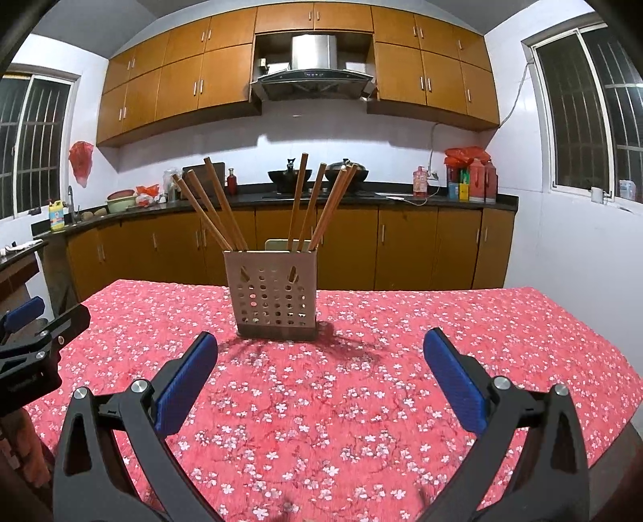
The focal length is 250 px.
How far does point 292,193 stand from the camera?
5.374ft

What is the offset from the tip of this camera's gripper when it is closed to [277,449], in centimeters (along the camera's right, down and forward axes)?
(-4.3, 14.4, 5.4)

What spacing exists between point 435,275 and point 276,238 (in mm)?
1107

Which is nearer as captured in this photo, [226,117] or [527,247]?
[527,247]

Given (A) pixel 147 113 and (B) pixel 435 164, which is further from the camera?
(B) pixel 435 164

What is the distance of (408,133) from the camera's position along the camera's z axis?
72.02 inches

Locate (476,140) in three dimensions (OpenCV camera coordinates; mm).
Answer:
(1481, -1150, 1822)

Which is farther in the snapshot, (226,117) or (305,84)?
(226,117)

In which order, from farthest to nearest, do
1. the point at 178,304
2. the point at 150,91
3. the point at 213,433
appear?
the point at 150,91 → the point at 178,304 → the point at 213,433

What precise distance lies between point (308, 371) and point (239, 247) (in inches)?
7.45

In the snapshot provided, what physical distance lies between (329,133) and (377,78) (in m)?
0.613

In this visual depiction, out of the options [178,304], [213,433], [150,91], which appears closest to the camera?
[213,433]

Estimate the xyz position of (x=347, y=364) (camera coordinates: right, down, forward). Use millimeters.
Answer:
(35, 140, 312)

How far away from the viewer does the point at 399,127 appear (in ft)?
5.965

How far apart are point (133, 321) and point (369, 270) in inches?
54.72

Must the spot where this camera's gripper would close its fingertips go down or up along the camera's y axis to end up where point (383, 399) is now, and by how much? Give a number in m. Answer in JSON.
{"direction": "down", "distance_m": 0.123}

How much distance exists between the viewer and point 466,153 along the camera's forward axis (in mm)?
1700

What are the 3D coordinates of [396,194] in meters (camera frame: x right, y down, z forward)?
(0.575, -0.504, 1.782)

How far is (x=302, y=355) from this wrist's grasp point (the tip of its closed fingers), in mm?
223

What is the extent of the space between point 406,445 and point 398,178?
2.043 metres

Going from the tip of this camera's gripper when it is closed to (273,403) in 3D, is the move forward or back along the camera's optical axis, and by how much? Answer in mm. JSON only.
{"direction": "forward", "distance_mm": 114}

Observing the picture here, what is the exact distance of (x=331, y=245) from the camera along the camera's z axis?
1.525 metres

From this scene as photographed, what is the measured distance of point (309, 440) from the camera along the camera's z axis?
197 millimetres

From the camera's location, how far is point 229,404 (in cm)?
23.5

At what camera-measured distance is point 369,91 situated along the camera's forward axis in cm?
155.4

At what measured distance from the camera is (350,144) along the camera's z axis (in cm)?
186.0

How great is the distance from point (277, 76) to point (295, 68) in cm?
22.2
